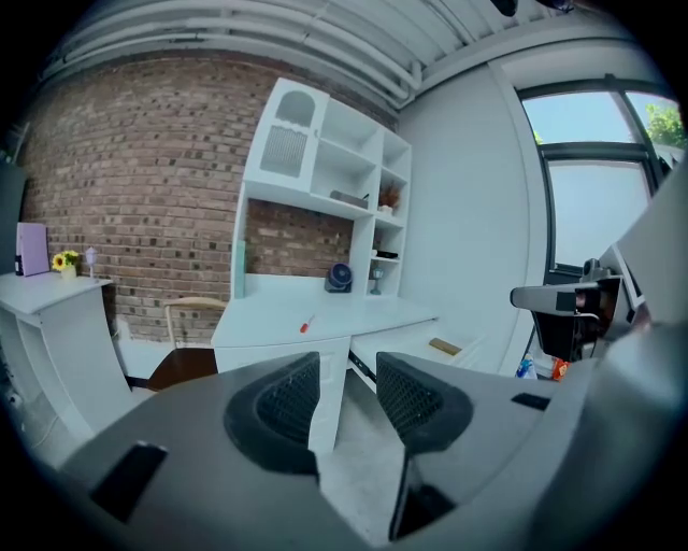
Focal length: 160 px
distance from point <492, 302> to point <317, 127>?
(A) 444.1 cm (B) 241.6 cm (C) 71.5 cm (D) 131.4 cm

D

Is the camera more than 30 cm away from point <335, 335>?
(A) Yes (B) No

A

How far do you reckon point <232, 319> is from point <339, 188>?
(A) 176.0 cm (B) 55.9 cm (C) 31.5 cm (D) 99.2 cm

D

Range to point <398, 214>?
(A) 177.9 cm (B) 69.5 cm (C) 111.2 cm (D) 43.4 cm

C

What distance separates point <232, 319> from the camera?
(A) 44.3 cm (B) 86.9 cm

A

